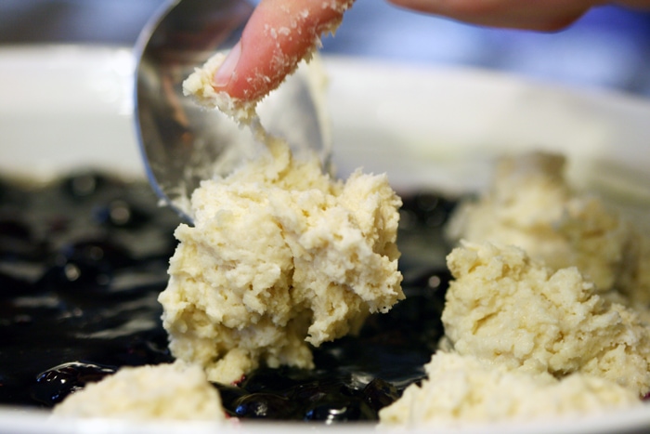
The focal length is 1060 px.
| the blueberry near [66, 381] camera distance (cm) | 20.3 |
| sensor-to-biscuit dough near [498, 395] distance (cm) | 17.5 |
| the biscuit dough near [498, 395] length (cm) | 4.2 |
| the blueberry near [66, 381] real-world length (cm) | 1.6 |
